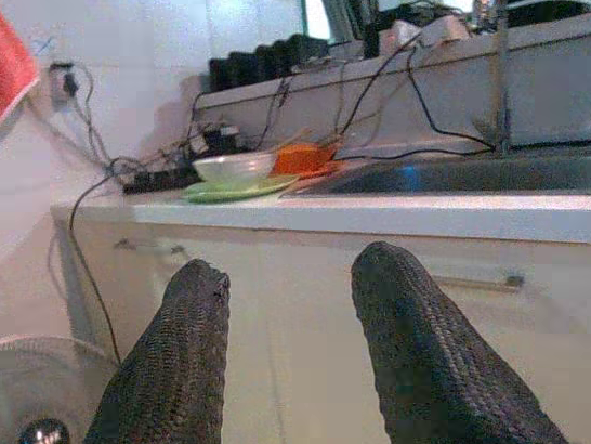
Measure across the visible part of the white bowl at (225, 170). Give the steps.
Real span: about 13.4 cm
Opposite edges: (199, 174), (272, 165)
Span in pixels = sqrt((272 - 199)^2 + (174 - 165)^2) = 74 px
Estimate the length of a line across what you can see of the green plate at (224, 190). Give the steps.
Real span: about 19.7 cm
Opposite edges: (183, 194), (288, 185)
Span in pixels = sqrt((288 - 183)^2 + (194 - 185)^2) = 105 px
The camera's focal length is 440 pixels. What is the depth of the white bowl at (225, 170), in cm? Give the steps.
Depth = focal length * real span / span in pixels = 440 * 13.4 / 74 = 79.7 cm
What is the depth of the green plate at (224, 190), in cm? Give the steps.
Depth = focal length * real span / span in pixels = 440 * 19.7 / 105 = 82.6 cm
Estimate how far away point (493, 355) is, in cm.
6.6
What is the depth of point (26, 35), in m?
0.996
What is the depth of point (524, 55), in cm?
84.1
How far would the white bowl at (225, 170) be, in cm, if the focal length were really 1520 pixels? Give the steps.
Depth = focal length * real span / span in pixels = 1520 * 13.4 / 74 = 275.2 cm
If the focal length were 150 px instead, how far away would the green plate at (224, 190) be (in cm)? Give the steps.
Depth = focal length * real span / span in pixels = 150 * 19.7 / 105 = 28.1 cm
